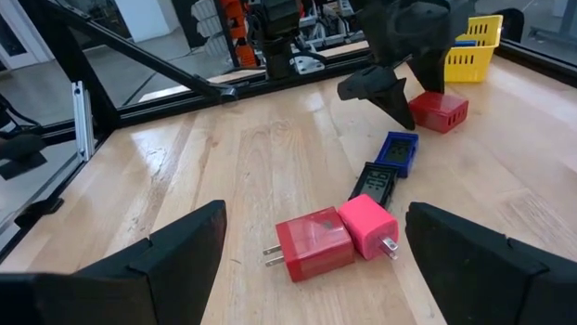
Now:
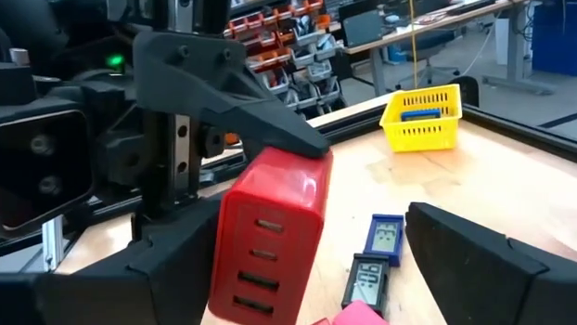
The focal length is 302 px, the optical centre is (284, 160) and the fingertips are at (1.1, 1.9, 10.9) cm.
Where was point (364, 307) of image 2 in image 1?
[369, 199]
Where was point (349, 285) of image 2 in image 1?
[357, 186]
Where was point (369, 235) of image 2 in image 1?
[383, 149]
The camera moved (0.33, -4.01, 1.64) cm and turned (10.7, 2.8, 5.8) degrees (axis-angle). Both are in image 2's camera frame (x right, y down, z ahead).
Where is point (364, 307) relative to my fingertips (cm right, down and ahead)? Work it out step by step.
Match in image 1: (369, 199)
Lens distortion: small
Without the rotation = (369, 199) rotated by (-10.7, -2.8, -5.8) degrees = (363, 249)
Disparity in y = 249 - 307 = -58 px
Pixels from centre = 249 - 160 = 89 px
Depth = (focal length × move down - pixels from centre × move ahead) / disparity = (302 × (-4.01) - 89 × 1.64) / (-58) = (-1211.02 - 145.96) / (-58) = -1356.98 / (-58) = 23.4 cm
Right of the camera = (x - centre x) × depth / focal length = (364 - 284) × 23.4 / 302 = 6.2 cm
Down from the camera = (y - centre y) × depth / focal length = (307 - 160) × 23.4 / 302 = 11.4 cm
Offset = (right, down, depth) - fingertips = (6.2, 11.4, 23.4) - (1.1, 1.9, 10.9) = (5.1, 9.5, 12.5) cm
Would closing now pinch that exact spot? no
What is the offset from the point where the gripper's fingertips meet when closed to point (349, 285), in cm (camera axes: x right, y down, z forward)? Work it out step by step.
Match in image 1: (357, 186)
Lens distortion: small
Without the rotation = (357, 186) rotated by (-10.7, -2.8, -5.8) degrees = (349, 237)
Disparity in y = 237 - 285 = -48 px
Pixels from centre = 237 - 160 = 77 px
Depth = (focal length × move down - pixels from centre × move ahead) / disparity = (302 × (-4.01) - 77 × 1.64) / (-48) = (-1211.02 - 126.28) / (-48) = -1337.3 / (-48) = 27.9 cm
Right of the camera = (x - centre x) × depth / focal length = (349 - 284) × 27.9 / 302 = 6.0 cm
Down from the camera = (y - centre y) × depth / focal length = (285 - 160) × 27.9 / 302 = 11.5 cm
Offset = (right, down, depth) - fingertips = (6.0, 11.5, 27.9) - (1.1, 1.9, 10.9) = (4.9, 9.6, 17.0) cm
Would closing now pinch that exact spot? no
